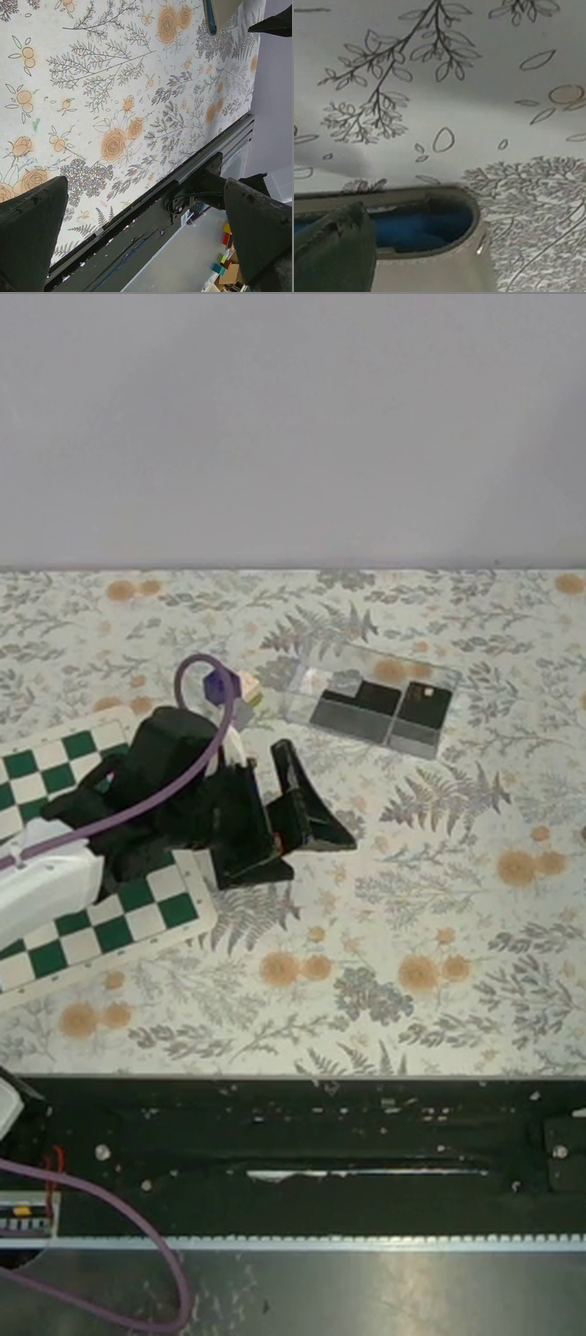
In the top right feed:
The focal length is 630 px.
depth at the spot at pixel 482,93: 12.8 centimeters.
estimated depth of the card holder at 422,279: 18.1 centimeters.
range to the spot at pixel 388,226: 17.1 centimeters.
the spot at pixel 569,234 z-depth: 20.2 centimeters.
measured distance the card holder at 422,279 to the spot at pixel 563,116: 7.1 centimeters.
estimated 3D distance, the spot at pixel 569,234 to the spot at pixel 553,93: 8.7 centimeters.
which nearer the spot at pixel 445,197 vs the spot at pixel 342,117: The spot at pixel 342,117.
